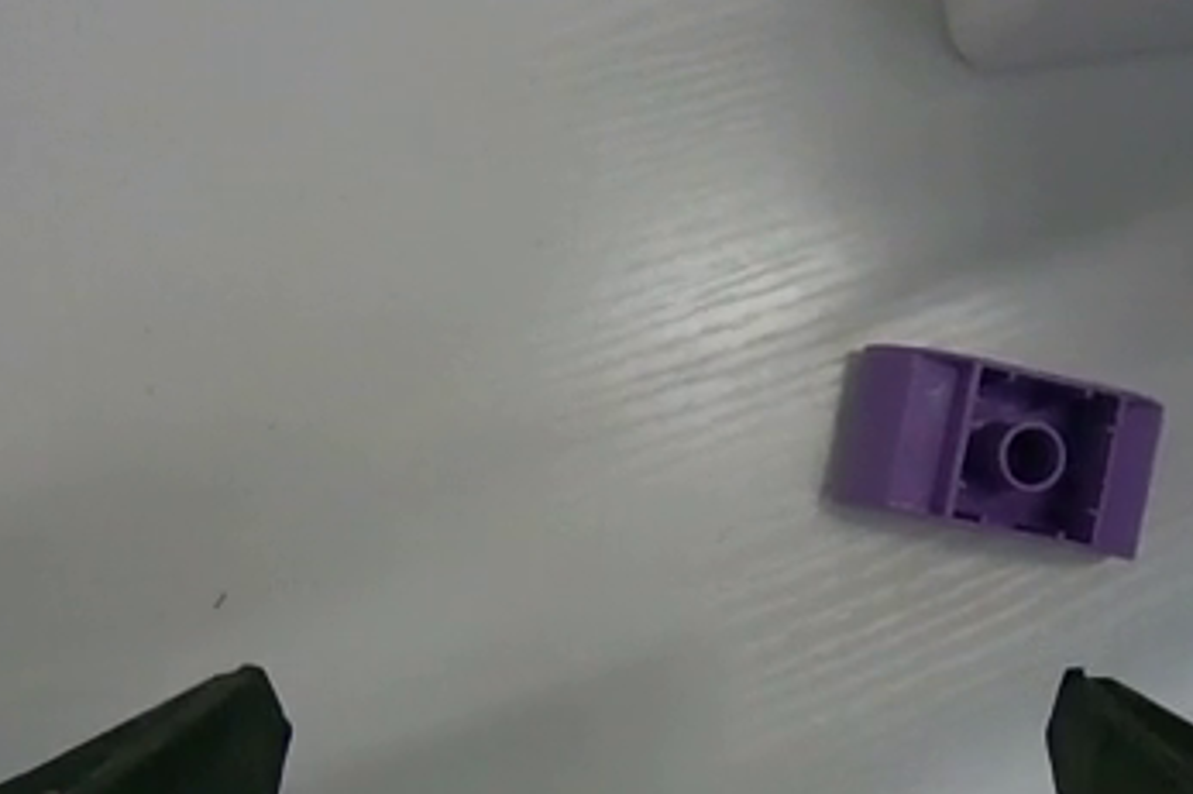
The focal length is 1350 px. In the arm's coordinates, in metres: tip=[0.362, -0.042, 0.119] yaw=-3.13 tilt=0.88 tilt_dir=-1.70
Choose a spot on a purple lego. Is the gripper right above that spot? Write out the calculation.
Purple lego: pixel (964, 438)
Where the gripper would land: (584, 634)
Error right in the image: about 0.068 m
Error up in the image: about 0.037 m
Image right, in the arm's axes = (cos(yaw), sin(yaw)) = (cos(-3.13), sin(-3.13)) = (-1.000, -0.012)
Image up, in the arm's axes = (-sin(yaw), cos(yaw)) = (0.012, -1.000)
Move = error right * image right + error up * image up = 0.068 * (-1.000, -0.012) + 0.037 * (0.012, -1.000) = (-0.068, -0.038) m
Target = tip + move = (0.362, -0.042) + (-0.068, -0.038) = (0.294, -0.080) m
Distance to move = sqrt((-0.068)^2 + (-0.038)^2) = 0.078 m
Lined up (within 0.02 m)? 0.078 >= 0.02, so no
